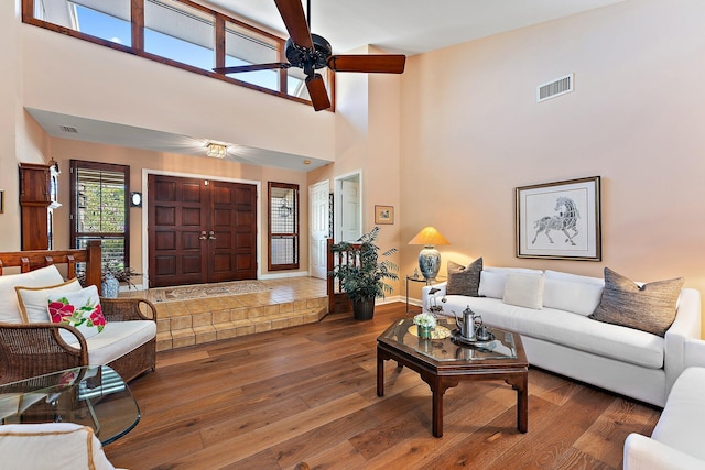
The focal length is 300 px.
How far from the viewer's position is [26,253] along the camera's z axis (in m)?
2.66

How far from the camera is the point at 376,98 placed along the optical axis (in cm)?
493

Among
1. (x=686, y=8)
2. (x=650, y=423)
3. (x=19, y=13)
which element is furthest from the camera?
(x=19, y=13)

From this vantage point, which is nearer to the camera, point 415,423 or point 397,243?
point 415,423

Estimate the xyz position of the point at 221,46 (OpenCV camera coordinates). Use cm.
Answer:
(-197, -285, 449)

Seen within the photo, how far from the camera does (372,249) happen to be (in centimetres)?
435

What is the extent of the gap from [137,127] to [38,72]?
3.16 ft

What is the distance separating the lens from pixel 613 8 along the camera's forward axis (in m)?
2.99

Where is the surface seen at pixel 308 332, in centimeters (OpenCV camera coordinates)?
(-53, 120, 363)

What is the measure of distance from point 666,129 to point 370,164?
337 cm

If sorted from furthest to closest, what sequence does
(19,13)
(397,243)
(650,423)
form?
(397,243), (19,13), (650,423)

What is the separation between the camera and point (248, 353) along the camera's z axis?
9.92ft

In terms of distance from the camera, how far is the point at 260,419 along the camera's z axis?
6.44 ft

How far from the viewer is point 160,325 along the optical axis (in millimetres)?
3307

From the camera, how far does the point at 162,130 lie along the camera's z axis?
3902 millimetres

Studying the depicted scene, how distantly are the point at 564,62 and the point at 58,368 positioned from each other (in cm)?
531

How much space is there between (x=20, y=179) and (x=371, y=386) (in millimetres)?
3963

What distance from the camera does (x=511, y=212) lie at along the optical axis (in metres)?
3.81

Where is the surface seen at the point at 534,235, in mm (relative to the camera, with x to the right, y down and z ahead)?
(2203, 0, 3590)

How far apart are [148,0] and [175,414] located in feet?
16.8

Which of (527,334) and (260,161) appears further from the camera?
(260,161)

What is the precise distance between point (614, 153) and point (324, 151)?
3982mm

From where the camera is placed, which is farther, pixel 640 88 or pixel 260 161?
pixel 260 161
